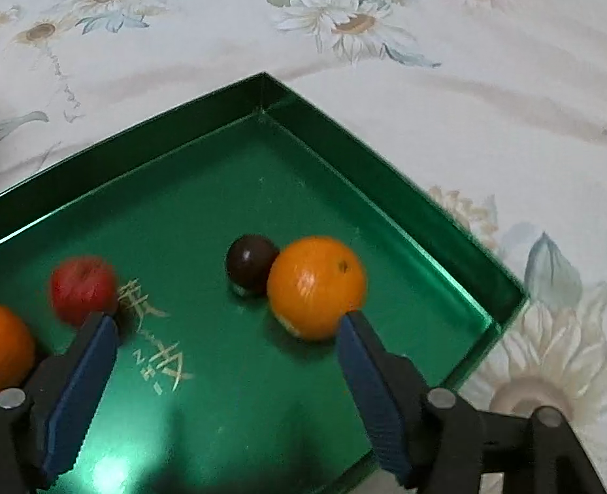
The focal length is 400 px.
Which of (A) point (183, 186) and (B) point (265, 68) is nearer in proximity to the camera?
(A) point (183, 186)

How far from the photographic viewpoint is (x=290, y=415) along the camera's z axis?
16.9 centimetres

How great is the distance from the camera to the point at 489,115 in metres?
0.29

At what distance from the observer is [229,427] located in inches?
6.40

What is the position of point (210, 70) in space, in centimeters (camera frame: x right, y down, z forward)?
(-6.8, -13.4, 28.1)

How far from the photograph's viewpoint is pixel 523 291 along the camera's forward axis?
181 millimetres

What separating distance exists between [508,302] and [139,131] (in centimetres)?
23.0

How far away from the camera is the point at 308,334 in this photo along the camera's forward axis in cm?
17.1

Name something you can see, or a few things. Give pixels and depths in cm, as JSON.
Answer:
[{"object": "flowered quilt", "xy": [369, 2], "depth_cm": 36.9}, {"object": "red apple", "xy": [83, 290], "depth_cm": 15.7}, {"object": "dark plum", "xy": [249, 264], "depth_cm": 18.3}, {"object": "green tray", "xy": [360, 178], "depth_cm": 24.0}]

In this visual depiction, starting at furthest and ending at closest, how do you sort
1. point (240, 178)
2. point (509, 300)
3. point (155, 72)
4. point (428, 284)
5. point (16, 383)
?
1. point (155, 72)
2. point (240, 178)
3. point (428, 284)
4. point (509, 300)
5. point (16, 383)

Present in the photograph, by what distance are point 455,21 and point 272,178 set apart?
28.6 centimetres

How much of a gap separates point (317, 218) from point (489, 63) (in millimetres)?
245

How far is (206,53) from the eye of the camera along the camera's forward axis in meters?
0.29

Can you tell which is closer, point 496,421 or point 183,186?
point 496,421

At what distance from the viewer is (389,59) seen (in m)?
0.32

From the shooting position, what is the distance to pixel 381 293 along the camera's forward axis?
0.686 feet

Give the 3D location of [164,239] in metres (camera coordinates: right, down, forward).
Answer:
(-0.076, -0.003, 0.212)

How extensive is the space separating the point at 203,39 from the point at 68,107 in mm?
132
